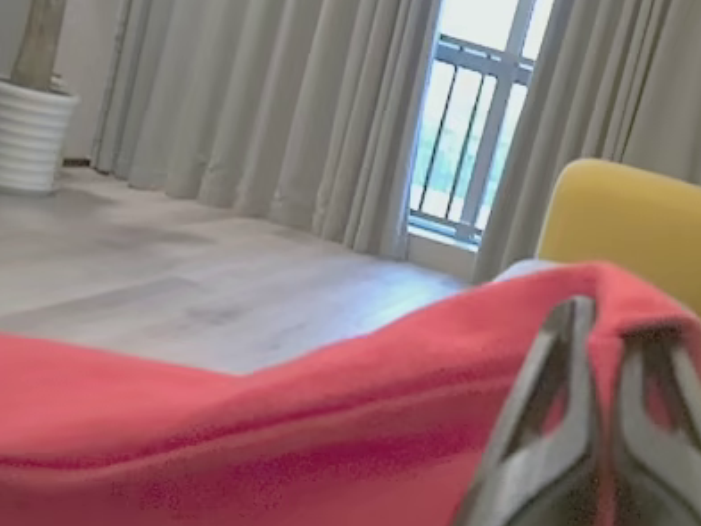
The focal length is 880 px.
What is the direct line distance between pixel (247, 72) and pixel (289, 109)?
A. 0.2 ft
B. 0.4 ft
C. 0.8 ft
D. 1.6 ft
C

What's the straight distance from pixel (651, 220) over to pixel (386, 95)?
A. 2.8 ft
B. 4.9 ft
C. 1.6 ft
B

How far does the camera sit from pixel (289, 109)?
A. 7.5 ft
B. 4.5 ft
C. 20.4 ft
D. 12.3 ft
D

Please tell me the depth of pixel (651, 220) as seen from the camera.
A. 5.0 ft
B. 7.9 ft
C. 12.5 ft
B

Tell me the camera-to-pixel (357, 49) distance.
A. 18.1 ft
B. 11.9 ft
B

